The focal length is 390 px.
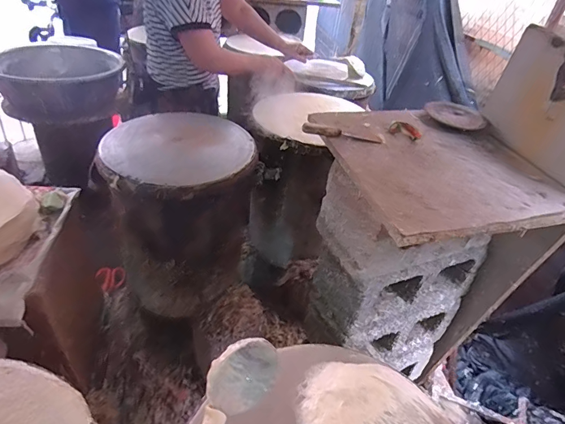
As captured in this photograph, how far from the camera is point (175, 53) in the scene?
4.152ft

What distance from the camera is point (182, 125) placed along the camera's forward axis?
1.09 meters

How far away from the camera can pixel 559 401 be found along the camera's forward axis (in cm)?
138.0

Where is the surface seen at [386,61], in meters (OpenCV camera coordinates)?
(0.690, -0.997, 2.556)

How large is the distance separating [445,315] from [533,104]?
1.864 ft

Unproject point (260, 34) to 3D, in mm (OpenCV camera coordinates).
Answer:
(-86, -702, 1525)

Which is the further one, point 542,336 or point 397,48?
point 397,48

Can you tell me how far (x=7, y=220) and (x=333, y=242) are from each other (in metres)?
0.72

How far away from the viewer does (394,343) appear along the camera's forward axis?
3.364 feet

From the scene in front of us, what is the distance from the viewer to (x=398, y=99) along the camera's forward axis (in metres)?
2.32

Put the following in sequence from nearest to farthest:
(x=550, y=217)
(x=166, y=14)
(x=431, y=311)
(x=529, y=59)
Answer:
(x=550, y=217), (x=529, y=59), (x=431, y=311), (x=166, y=14)

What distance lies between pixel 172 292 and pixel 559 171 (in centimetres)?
95.8

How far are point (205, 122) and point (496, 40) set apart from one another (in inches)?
61.90

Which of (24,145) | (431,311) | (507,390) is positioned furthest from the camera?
(24,145)

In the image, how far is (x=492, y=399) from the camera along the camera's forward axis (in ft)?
4.72

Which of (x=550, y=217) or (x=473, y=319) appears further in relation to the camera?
(x=473, y=319)

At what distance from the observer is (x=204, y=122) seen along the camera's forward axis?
3.734 ft

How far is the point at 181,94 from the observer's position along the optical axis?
1.34 meters

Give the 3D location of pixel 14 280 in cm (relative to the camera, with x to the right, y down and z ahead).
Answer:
(-56.6, 14.4, 81.7)

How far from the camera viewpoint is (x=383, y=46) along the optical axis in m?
2.63

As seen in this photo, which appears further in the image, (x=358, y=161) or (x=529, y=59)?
(x=529, y=59)

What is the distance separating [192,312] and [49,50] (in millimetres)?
1625

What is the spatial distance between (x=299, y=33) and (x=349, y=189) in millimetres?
1602
